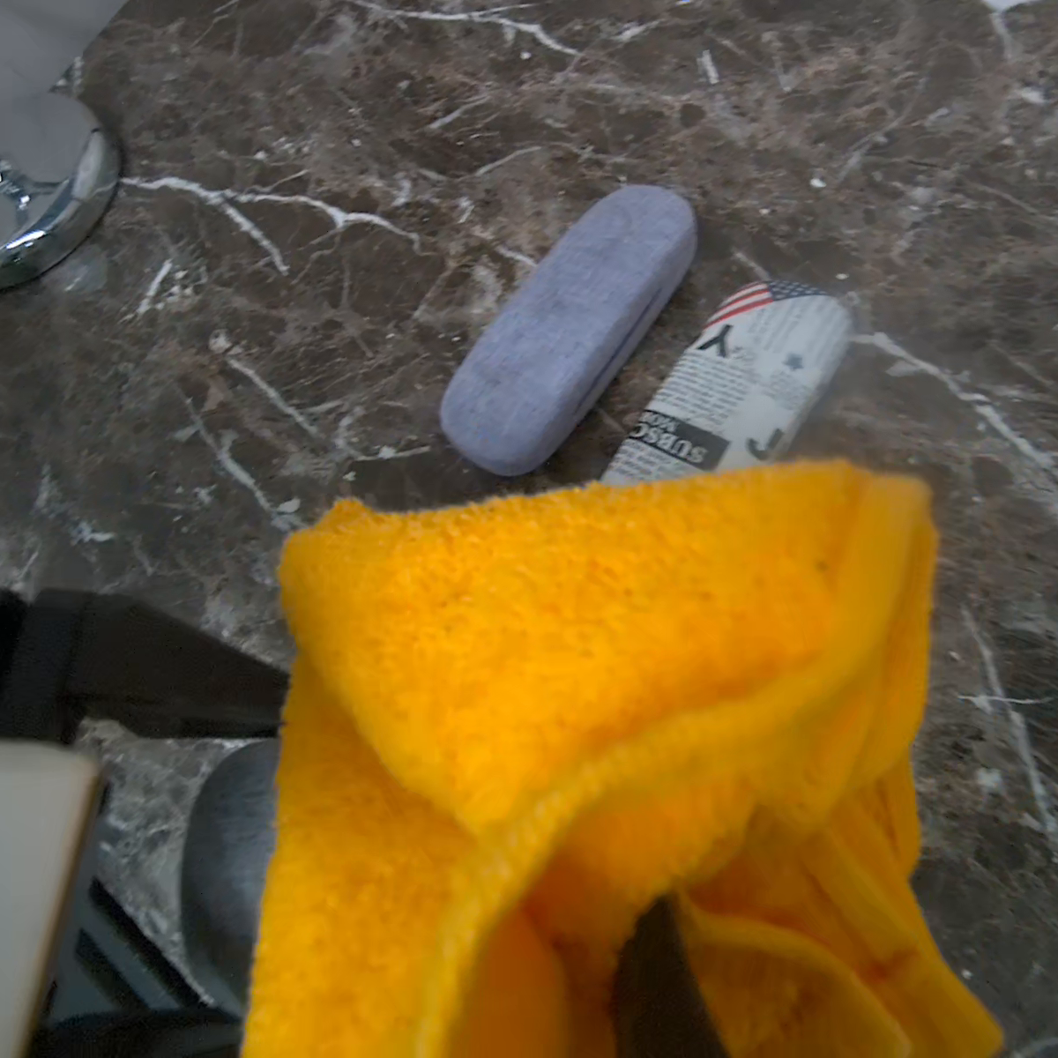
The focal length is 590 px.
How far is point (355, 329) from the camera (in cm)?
34.1
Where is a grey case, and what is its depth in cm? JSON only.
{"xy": [538, 368], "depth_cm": 26.9}
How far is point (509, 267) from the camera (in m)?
0.336
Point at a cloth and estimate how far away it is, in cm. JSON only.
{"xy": [608, 689], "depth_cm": 7.2}
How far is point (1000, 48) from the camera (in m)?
0.322
